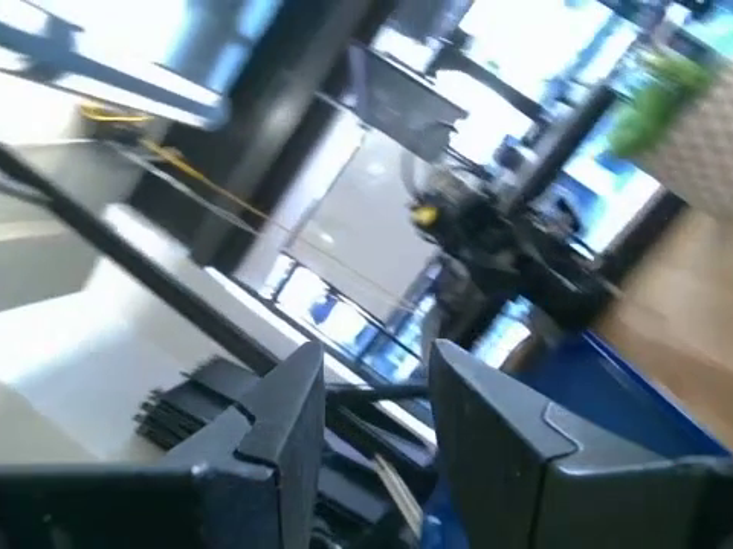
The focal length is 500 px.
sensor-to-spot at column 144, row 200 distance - 3.6 m
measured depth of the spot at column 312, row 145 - 3.5 m
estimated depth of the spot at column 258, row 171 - 3.5 m
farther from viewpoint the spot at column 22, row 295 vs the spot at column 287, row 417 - The spot at column 22, row 295
